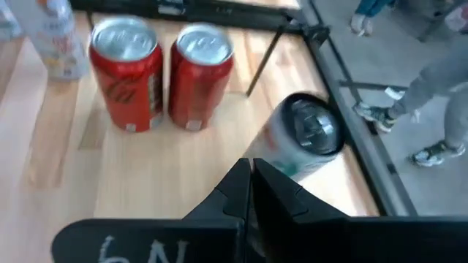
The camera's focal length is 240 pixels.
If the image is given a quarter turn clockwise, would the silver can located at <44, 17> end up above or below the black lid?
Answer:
above
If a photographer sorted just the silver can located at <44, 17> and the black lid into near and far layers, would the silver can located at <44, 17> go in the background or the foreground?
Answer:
the background
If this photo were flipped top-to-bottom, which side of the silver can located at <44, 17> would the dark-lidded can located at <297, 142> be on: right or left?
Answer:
right
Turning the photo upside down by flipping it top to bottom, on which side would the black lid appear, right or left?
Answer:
right
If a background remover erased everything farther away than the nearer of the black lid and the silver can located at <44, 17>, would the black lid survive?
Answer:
yes
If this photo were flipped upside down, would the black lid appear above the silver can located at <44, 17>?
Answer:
yes
